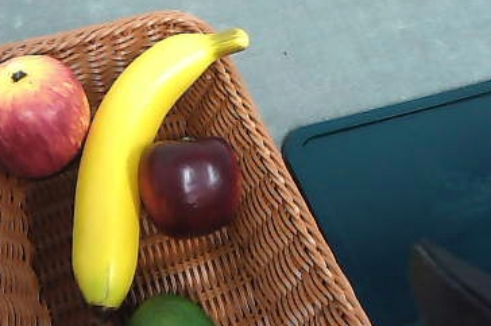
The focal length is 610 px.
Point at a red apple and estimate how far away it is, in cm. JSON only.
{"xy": [31, 115], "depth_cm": 36.8}
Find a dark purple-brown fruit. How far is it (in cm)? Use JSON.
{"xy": [190, 185], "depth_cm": 35.9}
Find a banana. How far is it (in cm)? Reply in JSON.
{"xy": [130, 148], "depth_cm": 38.7}
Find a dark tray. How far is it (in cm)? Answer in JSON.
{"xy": [460, 182], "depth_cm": 45.1}
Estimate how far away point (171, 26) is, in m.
0.437
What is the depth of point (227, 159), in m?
0.371
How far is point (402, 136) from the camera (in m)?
0.471
